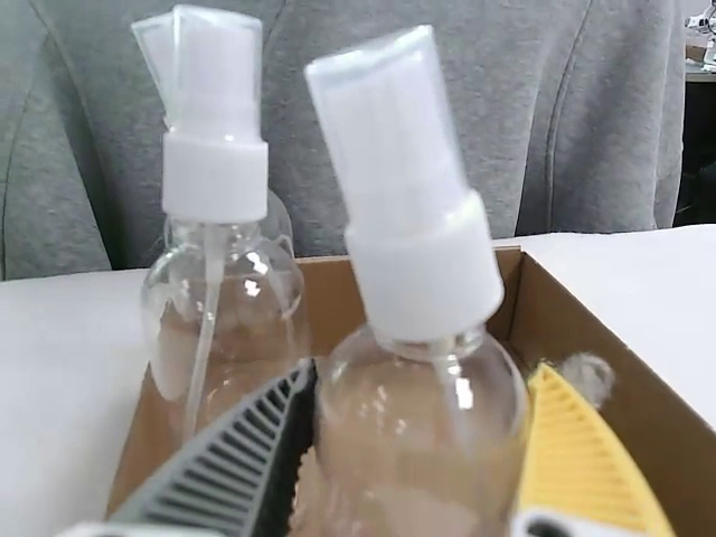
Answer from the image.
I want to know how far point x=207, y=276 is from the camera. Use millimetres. Roughly 125 millimetres
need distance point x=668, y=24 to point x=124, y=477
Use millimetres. Roughly 443 millimetres
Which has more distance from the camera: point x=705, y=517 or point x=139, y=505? Point x=705, y=517
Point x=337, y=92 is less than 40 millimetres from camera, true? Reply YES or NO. NO
